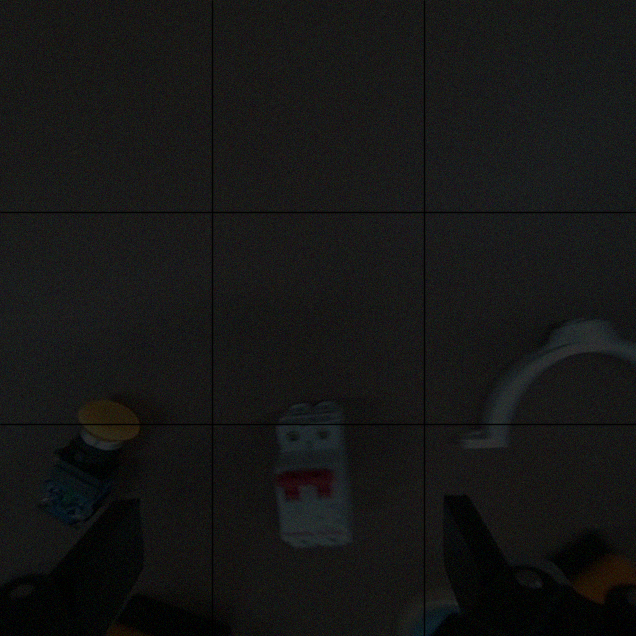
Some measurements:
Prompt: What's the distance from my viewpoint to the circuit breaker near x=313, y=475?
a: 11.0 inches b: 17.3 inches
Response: a

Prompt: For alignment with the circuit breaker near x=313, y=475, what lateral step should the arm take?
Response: 0.2 inches to the right

